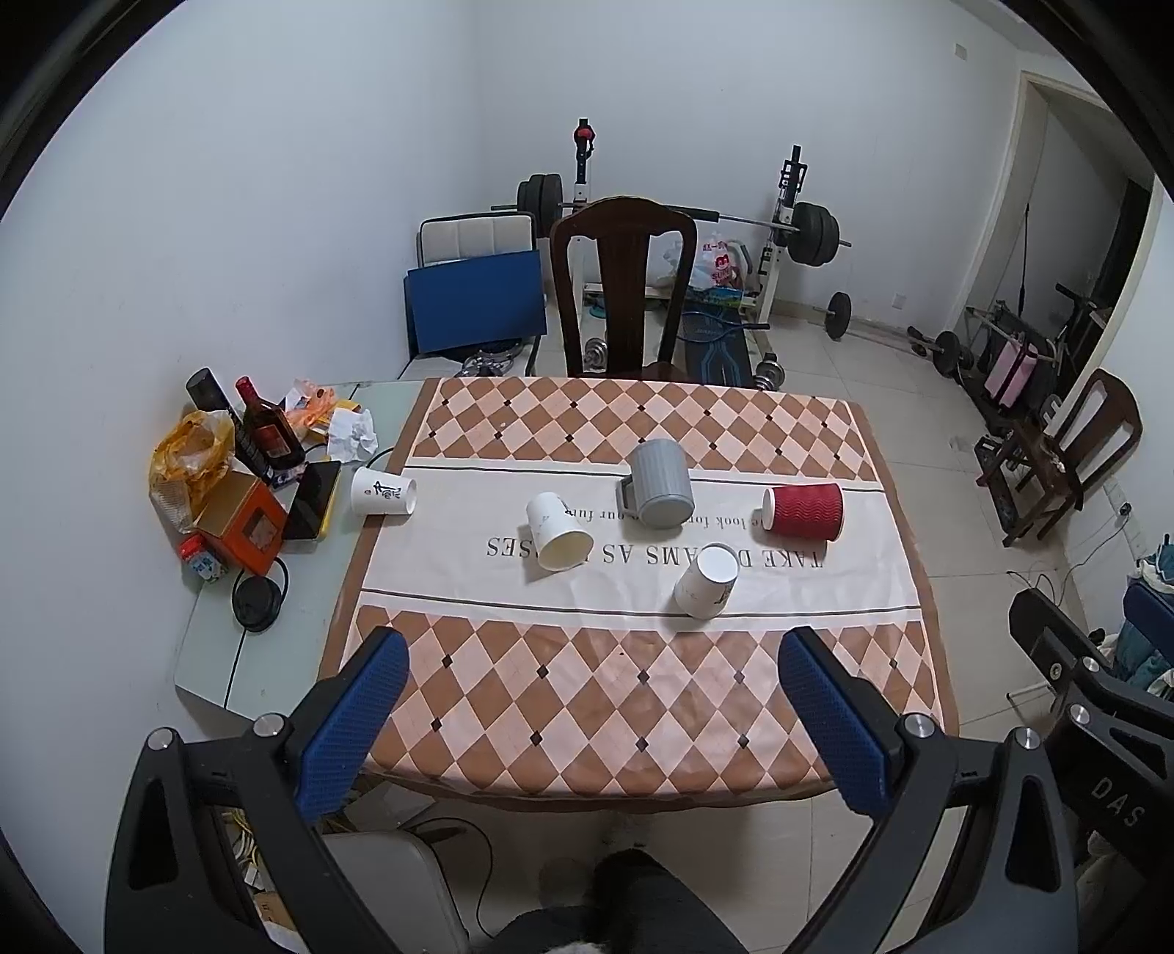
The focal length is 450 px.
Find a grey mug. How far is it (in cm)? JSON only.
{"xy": [658, 492], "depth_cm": 58.3}
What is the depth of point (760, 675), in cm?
50.2
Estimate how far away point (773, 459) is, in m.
0.720
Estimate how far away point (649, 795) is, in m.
0.421
